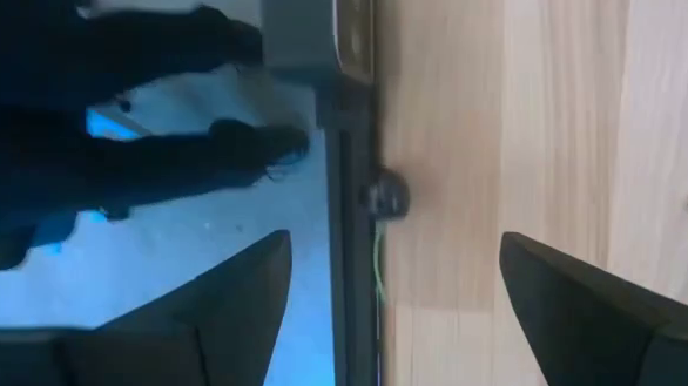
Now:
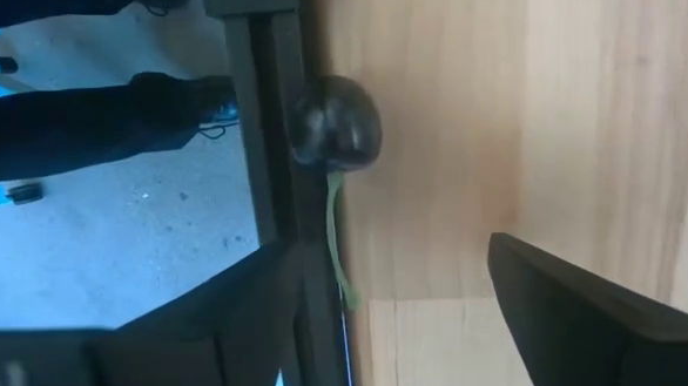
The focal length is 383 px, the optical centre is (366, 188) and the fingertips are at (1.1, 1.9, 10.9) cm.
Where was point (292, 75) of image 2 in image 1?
[361, 168]
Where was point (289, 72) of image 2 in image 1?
[359, 167]
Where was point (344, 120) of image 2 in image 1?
[389, 193]
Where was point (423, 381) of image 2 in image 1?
[432, 375]
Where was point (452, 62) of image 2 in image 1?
[457, 161]
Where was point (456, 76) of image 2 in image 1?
[458, 169]
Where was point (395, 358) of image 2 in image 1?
[411, 354]
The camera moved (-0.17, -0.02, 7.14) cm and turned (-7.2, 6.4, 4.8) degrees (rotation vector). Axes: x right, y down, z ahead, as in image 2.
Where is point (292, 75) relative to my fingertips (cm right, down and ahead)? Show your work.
Same point in image 1: (361, 168)
Lens distortion: small
With the camera's turn undone = (361, 168) rotated by (7.2, -6.4, -4.8) degrees = (314, 121)
Shift in y = 121 - 75 = 46 px
Pixels from centre = 121 - 188 = -67 px
Depth = (focal length * move down - pixels from centre * move ahead) / shift = (383 * (-0.02) - (-67) * 7.14) / 46 = (-7.66 - (-478.38)) / 46 = 470.72 / 46 = 10.2 cm
Right of the camera = (x - centre x) * depth / focal length = (292 - 366) * 10.2 / 383 = -2.0 cm
Down from the camera = (y - centre y) * depth / focal length = (75 - 188) * 10.2 / 383 = -3.0 cm
Offset = (right, down, depth) - fingertips = (-2.0, -3.0, 10.2) - (1.1, 1.9, 10.9) = (-3.1, -4.9, -0.7) cm
Between the fingers? no
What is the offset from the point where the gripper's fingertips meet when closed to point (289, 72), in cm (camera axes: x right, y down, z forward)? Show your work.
Same point in image 1: (359, 167)
Lens distortion: small
With the camera's turn undone = (359, 167) rotated by (7.2, -6.4, -4.8) degrees = (312, 120)
Shift in y = 120 - 72 = 48 px
Pixels from centre = 120 - 188 = -68 px
Depth = (focal length * move down - pixels from centre * move ahead) / shift = (383 * (-0.02) - (-68) * 7.14) / 48 = (-7.66 - (-485.52)) / 48 = 477.86 / 48 = 10.0 cm
Right of the camera = (x - centre x) * depth / focal length = (289 - 366) * 10.0 / 383 = -2.0 cm
Down from the camera = (y - centre y) * depth / focal length = (72 - 188) * 10.0 / 383 = -3.0 cm
Offset = (right, down, depth) - fingertips = (-2.0, -3.0, 10.0) - (1.1, 1.9, 10.9) = (-3.1, -4.9, -0.9) cm
Between the fingers? no
